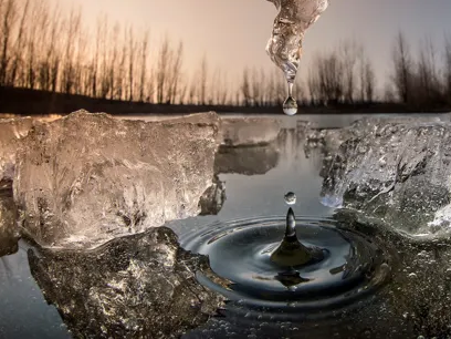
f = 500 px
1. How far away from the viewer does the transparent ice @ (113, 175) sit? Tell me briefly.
It's about 19 cm away.
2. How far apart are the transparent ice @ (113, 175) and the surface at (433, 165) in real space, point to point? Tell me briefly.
Around 12 cm, point to point.
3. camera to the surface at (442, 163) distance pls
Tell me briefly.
About 20 cm from the camera.
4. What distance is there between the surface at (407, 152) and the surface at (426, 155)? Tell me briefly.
About 1 cm, straight-line.
